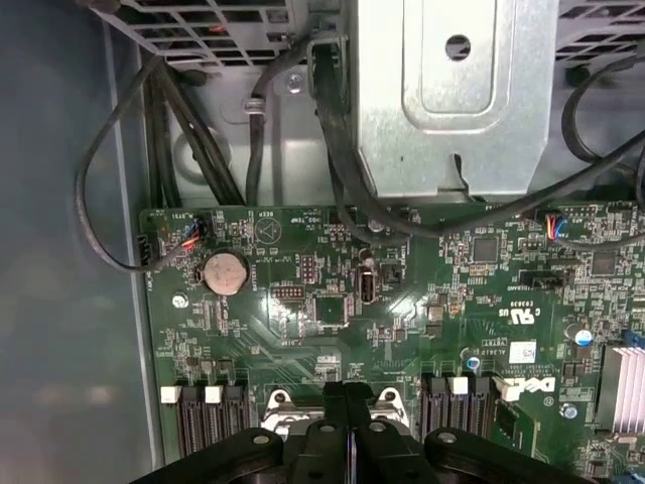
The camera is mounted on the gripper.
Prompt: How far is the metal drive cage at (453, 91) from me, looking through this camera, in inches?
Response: 3.9 inches.

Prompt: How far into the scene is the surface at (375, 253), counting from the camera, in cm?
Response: 18.9 centimetres.

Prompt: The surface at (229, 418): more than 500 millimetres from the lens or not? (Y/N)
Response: N.

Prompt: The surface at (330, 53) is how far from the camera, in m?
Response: 0.115 metres.

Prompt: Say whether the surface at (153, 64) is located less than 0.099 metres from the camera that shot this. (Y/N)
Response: N.

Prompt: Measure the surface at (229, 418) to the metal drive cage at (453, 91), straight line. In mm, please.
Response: 182 millimetres.

